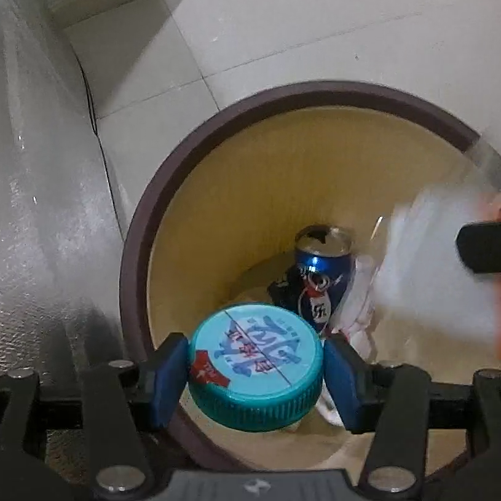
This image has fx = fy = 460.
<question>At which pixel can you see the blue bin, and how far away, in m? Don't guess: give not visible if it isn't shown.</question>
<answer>not visible</answer>
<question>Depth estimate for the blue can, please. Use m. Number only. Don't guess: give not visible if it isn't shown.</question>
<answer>0.418</answer>
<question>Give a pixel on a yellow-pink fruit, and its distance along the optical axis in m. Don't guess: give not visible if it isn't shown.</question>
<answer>not visible</answer>
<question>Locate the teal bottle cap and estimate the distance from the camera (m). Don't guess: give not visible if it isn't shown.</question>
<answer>(257,358), 0.137 meters</answer>
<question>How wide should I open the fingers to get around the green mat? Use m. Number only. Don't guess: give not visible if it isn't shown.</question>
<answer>not visible</answer>
